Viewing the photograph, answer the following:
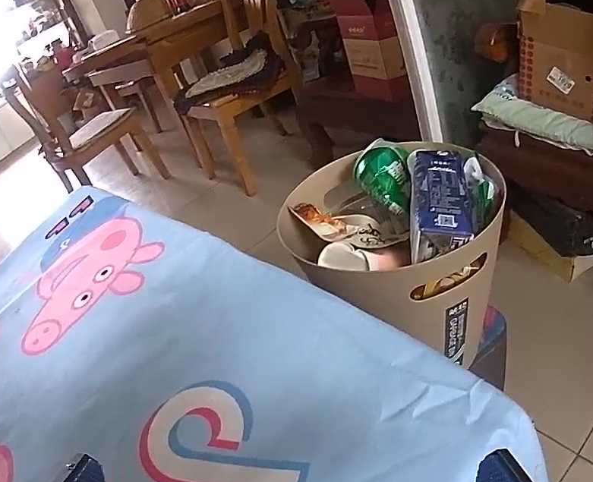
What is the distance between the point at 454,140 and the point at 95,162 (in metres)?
2.805

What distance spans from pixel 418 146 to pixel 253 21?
5.695 feet

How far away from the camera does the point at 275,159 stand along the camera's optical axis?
2193mm

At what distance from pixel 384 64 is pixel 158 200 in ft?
4.674

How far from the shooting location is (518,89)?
1.016 m

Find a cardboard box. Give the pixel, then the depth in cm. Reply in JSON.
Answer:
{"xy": [572, 51], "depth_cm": 84.4}

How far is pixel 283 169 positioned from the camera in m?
2.079

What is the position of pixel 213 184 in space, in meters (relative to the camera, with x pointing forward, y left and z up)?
(2.214, 0.392, 0.280)

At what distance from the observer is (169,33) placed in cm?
203.1

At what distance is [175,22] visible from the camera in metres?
2.015

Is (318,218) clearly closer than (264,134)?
Yes

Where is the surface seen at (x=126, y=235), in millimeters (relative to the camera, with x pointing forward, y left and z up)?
(465, 176, 10)

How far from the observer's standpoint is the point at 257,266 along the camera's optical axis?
34.5cm

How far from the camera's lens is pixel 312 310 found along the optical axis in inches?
11.77

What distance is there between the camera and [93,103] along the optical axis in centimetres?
399.8

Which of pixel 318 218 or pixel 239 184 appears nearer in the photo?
pixel 318 218

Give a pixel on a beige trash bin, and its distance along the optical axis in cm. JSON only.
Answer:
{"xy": [447, 286], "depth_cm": 37.4}

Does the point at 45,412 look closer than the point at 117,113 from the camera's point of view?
Yes

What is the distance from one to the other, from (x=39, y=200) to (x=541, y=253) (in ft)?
11.042
